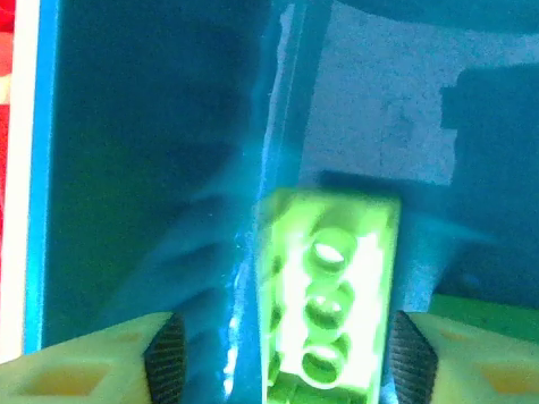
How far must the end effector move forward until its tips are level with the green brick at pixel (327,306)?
Roughly 0.8 inches.
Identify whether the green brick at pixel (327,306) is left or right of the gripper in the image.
Right for the green brick at pixel (327,306).
